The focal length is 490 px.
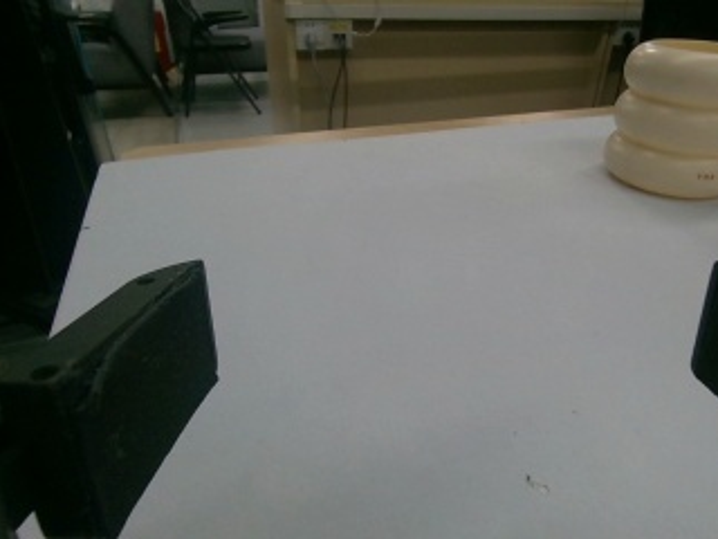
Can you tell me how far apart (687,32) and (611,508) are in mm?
1657

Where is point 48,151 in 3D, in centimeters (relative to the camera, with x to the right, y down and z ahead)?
(-74.2, -28.3, 123.0)

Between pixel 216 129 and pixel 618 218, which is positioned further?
pixel 216 129

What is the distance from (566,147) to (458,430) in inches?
14.22

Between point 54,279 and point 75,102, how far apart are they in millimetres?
463

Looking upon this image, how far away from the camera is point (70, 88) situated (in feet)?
4.204

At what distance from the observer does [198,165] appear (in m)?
0.409

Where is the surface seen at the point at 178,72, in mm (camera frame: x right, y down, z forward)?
(-1309, -1434, 3665)

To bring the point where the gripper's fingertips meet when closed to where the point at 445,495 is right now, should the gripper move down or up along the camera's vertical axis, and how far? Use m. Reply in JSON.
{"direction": "down", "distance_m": 0.070}

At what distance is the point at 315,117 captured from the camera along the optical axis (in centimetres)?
163.7

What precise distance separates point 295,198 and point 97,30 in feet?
10.939

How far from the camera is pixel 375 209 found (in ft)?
1.090

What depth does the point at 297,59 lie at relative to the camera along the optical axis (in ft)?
5.040

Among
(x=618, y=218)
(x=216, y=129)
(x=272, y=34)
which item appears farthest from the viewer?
(x=216, y=129)

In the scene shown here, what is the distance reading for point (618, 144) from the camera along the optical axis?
1.189ft

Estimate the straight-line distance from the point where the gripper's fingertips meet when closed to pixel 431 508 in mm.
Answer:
82

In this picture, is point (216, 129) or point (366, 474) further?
point (216, 129)

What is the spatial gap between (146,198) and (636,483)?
333 millimetres

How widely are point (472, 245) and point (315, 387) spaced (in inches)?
5.53

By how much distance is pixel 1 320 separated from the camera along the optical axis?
135.7cm

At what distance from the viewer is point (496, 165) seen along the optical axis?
408 millimetres

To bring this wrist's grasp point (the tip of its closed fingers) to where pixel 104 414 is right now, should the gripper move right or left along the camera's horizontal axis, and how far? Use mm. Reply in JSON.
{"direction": "left", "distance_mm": 51}

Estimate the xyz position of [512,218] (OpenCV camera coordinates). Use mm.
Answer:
(103, -34, 319)

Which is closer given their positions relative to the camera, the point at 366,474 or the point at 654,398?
the point at 366,474

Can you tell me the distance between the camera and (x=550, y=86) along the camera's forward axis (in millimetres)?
1809

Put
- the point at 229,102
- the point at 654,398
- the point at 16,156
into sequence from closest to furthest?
the point at 654,398 → the point at 16,156 → the point at 229,102

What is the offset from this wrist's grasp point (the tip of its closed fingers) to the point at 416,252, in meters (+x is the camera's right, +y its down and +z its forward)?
(0.014, -0.012, 0.172)
